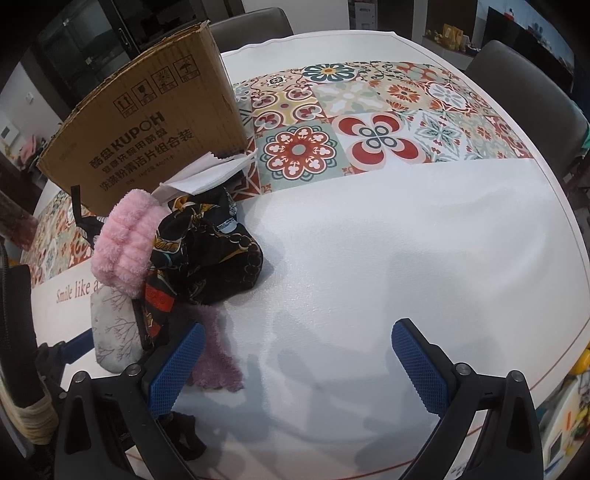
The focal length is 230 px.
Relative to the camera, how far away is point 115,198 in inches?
8.39

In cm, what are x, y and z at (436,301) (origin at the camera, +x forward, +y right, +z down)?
(15.5, 11.1, 3.8)

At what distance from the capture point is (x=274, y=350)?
161 mm

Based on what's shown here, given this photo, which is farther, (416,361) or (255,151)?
(255,151)

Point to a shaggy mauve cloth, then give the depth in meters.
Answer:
[218,355], 0.154 meters

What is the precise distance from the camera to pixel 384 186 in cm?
19.8

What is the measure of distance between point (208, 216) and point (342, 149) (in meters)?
0.155

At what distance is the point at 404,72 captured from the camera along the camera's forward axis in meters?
0.283

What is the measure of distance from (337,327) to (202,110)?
8.82 inches

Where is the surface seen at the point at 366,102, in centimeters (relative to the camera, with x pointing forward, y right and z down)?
(25.0, 9.3, -20.7)

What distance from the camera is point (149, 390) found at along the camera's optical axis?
0.057 metres

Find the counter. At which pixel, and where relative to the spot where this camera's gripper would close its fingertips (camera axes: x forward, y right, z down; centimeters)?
(424, 259), offset (4.0, 10.4, -3.3)

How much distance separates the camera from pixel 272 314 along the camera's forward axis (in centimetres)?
17.1

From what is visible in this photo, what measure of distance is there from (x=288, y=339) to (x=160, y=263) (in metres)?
0.106

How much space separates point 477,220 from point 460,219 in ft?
0.074

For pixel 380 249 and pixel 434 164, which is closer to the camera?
pixel 380 249

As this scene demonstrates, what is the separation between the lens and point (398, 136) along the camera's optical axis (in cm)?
22.0

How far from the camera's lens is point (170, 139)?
0.183 meters

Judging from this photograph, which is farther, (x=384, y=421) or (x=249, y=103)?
(x=249, y=103)
